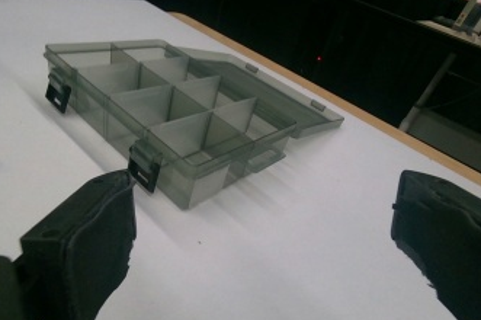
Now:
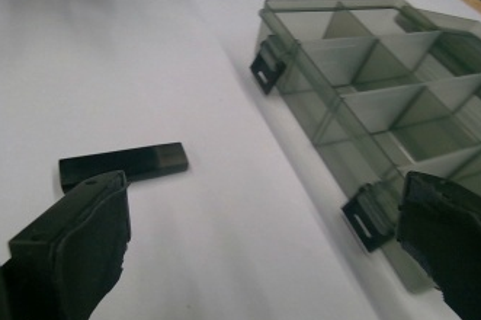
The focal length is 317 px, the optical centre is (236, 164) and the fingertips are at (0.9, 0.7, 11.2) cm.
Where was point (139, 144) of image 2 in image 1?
out of view
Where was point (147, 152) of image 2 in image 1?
out of view
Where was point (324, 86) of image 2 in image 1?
[98, 94]
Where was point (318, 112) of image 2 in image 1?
[101, 114]
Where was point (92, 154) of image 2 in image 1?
out of view
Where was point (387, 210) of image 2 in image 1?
[145, 154]
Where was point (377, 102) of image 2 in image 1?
[141, 100]
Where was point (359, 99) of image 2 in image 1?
[125, 98]
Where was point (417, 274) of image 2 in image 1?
[183, 194]
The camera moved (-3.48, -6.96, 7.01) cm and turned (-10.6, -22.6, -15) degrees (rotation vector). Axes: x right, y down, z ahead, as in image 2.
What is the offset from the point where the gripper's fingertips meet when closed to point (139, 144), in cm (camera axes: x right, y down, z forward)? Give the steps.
Match in image 1: out of view, so can't triangulate
Depth by eye ≈ 17.7 cm
Right of the camera = (x − centre x) × depth / focal length = (139 − 236) × 17.7 / 317 = -5.4 cm
Down from the camera = (y − centre y) × depth / focal length = (144 − 164) × 17.7 / 317 = -1.1 cm
From the fingertips = (right, down, depth) − fingertips = (-5.4, -1.1, 17.7) − (0.9, 0.7, 11.2) = (-6.3, -1.8, 6.5) cm
Between the fingers? no
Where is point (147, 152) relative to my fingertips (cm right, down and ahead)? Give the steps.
Match in image 1: out of view, so can't triangulate
Depth by eye ≈ 16.5 cm
Right of the camera = (x − centre x) × depth / focal length = (147 − 236) × 16.5 / 317 = -4.6 cm
Down from the camera = (y − centre y) × depth / focal length = (152 − 164) × 16.5 / 317 = -0.6 cm
From the fingertips = (right, down, depth) − fingertips = (-4.6, -0.6, 16.5) − (0.9, 0.7, 11.2) = (-5.5, -1.3, 5.3) cm
Between the fingers? no
